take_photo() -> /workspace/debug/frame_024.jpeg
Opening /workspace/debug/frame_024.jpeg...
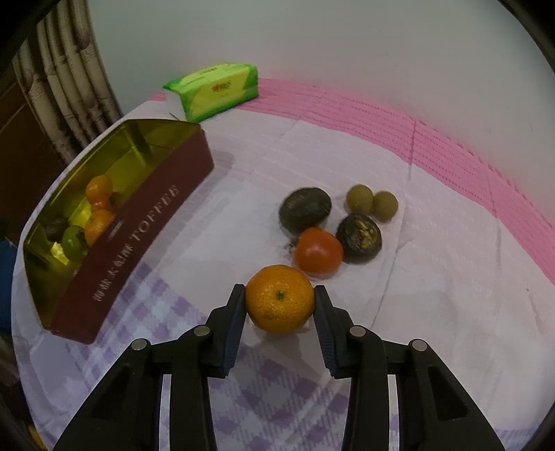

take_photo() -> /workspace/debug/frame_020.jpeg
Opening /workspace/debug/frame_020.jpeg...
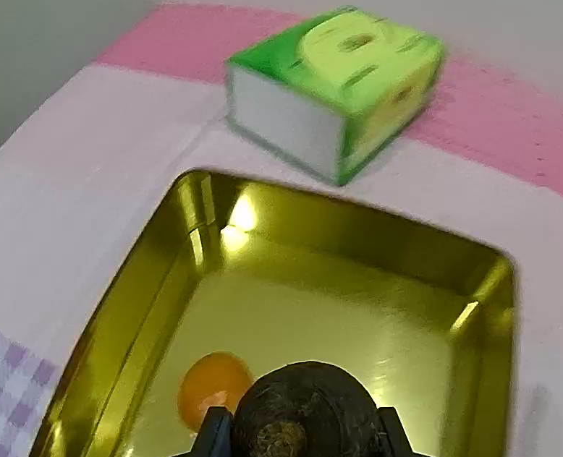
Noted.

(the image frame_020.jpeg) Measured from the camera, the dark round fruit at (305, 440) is 9.4 cm away.
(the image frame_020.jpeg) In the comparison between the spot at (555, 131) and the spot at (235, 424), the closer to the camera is the spot at (235, 424).
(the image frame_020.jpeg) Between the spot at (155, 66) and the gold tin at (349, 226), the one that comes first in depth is the gold tin at (349, 226).
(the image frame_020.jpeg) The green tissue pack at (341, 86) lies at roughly 25.3 cm from the camera.
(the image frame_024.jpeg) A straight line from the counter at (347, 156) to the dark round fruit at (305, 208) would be 11.4 cm long.
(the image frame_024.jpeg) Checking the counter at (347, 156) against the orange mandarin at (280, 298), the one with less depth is the orange mandarin.
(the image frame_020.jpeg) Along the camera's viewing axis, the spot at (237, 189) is 23.1 cm out.
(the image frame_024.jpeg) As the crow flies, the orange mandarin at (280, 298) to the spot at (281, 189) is 11.7 cm.
